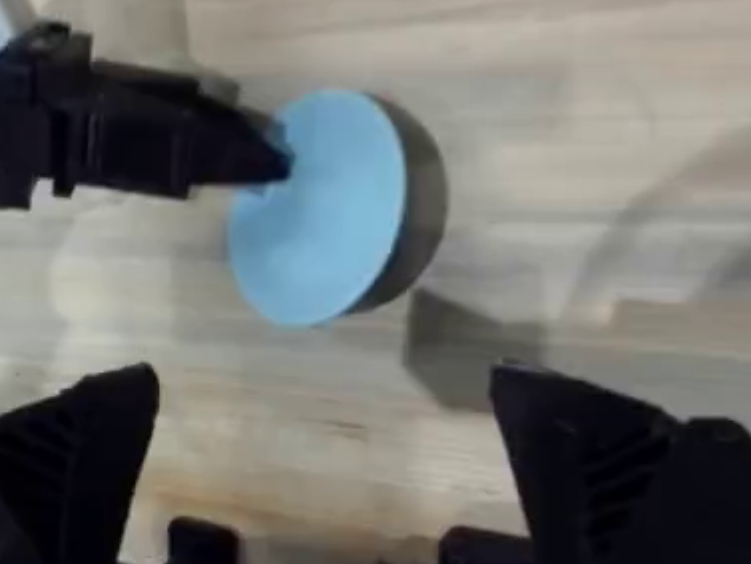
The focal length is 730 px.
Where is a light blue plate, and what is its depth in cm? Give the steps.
Location: (317, 224)
Edge pixels: (267, 317), (375, 101)
Apparent size = sqrt((375 - 267)**2 + (317 - 101)**2) = 241 px
Actual size ~ 11.3 cm
Depth = focal length * actual size / apparent size = 730 * 11.3 / 241 = 34.2 cm
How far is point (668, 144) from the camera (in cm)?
30.3
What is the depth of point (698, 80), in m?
0.295
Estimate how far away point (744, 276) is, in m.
0.299
